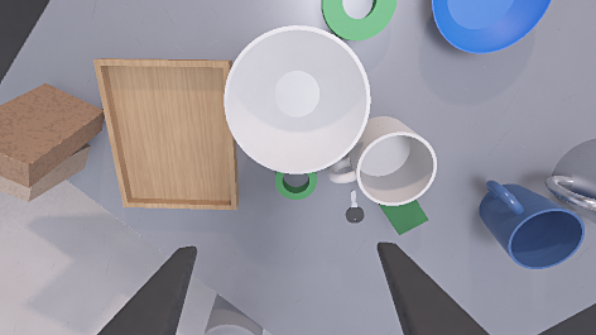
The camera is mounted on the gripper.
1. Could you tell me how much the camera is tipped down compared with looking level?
69°.
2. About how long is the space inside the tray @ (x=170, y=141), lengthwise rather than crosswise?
15.9 cm.
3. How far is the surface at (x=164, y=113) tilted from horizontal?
0°.
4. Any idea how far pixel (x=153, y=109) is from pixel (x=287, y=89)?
15.2 cm.
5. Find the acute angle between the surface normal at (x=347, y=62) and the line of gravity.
62°.
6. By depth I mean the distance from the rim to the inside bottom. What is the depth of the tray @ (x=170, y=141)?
1.3 cm.
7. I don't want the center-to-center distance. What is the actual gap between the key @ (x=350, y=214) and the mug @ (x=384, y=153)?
2.1 cm.
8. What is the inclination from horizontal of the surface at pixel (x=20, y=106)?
76°.
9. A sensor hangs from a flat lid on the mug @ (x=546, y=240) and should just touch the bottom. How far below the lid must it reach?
7.3 cm.
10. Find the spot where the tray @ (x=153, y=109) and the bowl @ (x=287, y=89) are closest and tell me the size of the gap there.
2.8 cm.
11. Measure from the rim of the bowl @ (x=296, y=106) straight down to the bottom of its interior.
6.8 cm.
